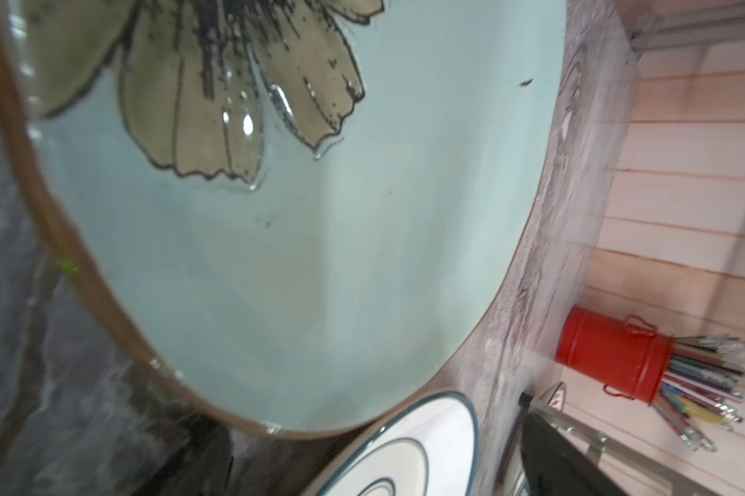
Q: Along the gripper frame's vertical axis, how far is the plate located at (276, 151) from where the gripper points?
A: 7.3 cm up.
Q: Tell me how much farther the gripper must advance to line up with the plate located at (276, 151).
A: About 2.6 cm.
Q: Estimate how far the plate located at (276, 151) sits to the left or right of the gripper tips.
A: 2.5 cm left.
